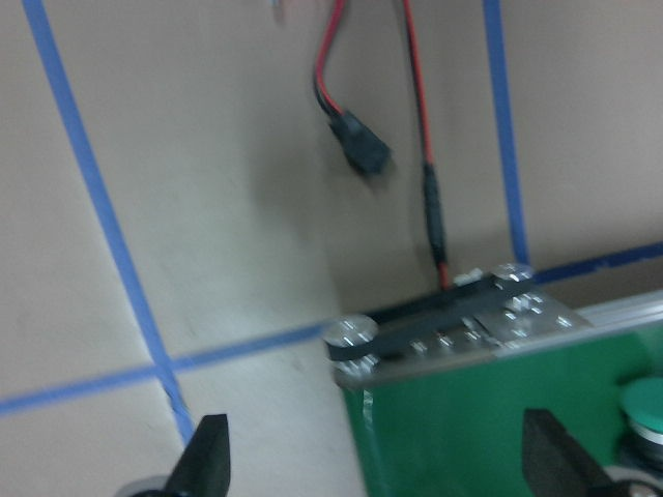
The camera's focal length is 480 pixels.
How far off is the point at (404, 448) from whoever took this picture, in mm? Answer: 249
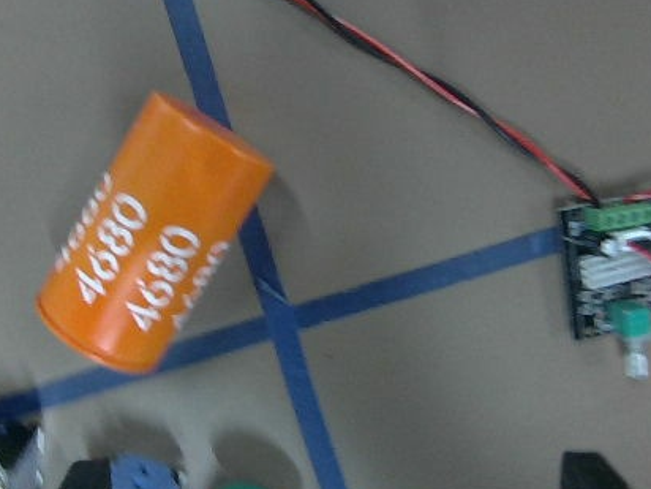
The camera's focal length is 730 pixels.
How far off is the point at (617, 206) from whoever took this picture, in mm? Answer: 266
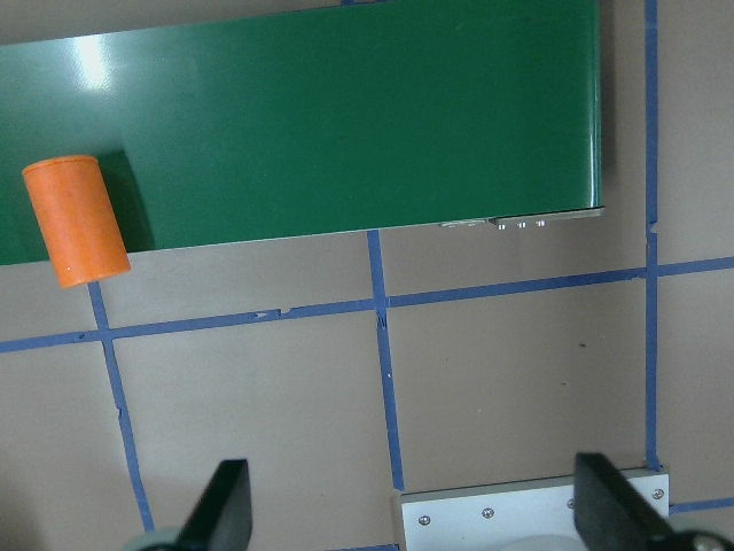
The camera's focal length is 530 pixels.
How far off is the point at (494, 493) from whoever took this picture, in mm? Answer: 499
